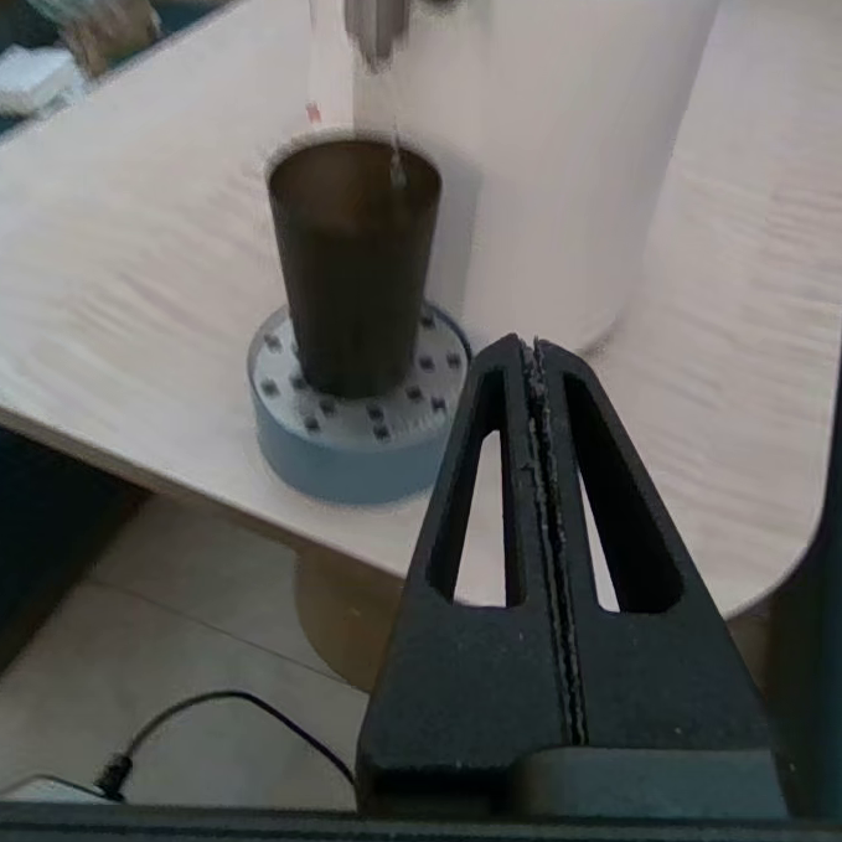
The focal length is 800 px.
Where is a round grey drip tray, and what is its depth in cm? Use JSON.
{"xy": [354, 452], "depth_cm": 39.6}
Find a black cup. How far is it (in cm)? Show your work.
Pixel: (354, 197)
Edge pixels: (354, 138), (354, 397)
Size in the image = 397 - 138 = 259 px
Real size ~ 12.5 cm
Depth = focal length * real size / size in the image = 800 * 12.5 / 259 = 38.6 cm
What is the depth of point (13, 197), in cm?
58.8
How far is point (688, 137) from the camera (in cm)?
72.6
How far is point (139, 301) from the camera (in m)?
0.52
